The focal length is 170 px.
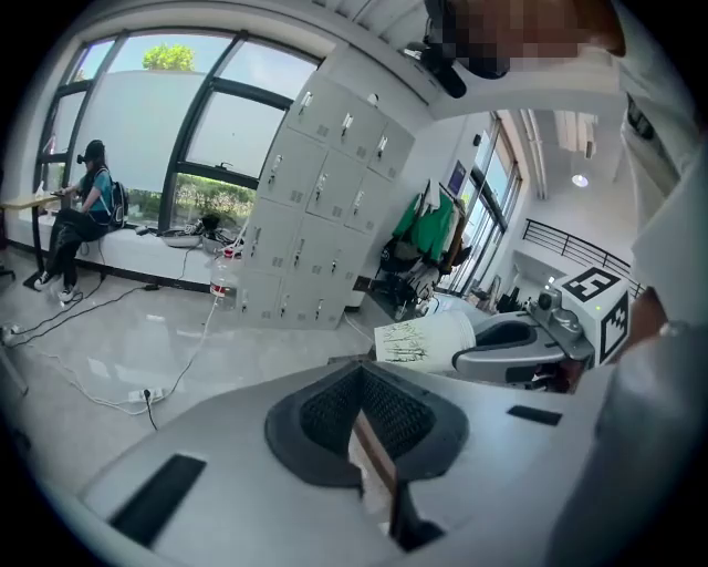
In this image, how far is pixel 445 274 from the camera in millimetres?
2266

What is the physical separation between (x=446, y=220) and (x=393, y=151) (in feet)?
3.287

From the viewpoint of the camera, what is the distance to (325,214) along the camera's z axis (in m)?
1.090

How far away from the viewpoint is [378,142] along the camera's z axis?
3.222ft

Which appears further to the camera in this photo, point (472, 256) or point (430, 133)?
point (472, 256)

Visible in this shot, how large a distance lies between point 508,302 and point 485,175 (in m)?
5.198

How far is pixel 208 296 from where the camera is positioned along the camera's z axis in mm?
1272

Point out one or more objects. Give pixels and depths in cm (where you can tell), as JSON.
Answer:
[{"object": "seated person", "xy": [84, 212]}, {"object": "cup", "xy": [426, 338], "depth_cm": 15.5}]

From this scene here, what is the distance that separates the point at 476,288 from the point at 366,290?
442.9 cm

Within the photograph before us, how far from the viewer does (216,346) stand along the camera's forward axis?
912 millimetres

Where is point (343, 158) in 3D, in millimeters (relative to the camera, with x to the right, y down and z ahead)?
(-72, -809, 954)

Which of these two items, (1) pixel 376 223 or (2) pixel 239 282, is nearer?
(2) pixel 239 282

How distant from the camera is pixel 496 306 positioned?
207.97 inches

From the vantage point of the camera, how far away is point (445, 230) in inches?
67.21

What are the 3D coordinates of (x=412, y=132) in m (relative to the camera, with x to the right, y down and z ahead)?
(0.638, -1.654, 1.426)

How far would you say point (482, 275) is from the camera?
4780 millimetres

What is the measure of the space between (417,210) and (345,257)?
1081 millimetres

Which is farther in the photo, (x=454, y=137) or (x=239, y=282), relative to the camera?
(x=454, y=137)
